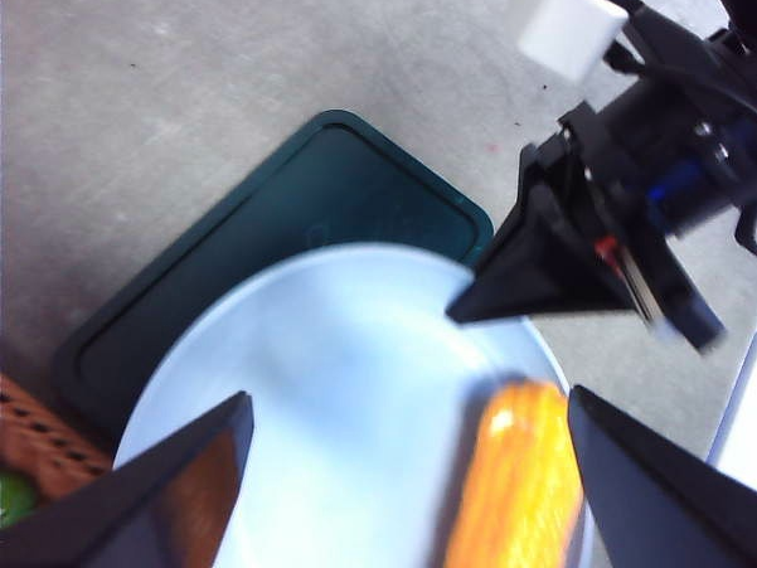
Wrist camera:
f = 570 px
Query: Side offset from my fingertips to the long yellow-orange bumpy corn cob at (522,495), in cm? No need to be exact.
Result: 5 centimetres right
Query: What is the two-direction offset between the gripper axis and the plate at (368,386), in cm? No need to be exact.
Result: 2 centimetres left and 8 centimetres down
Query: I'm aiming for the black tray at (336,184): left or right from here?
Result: left
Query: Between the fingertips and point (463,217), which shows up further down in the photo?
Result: the fingertips
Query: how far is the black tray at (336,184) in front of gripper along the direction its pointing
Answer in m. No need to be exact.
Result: 0.31 metres
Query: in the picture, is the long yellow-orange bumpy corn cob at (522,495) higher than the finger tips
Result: no
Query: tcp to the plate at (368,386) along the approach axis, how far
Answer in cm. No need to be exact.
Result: 13 centimetres
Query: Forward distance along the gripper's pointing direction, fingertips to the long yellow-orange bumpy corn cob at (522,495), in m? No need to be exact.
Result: 0.09 metres
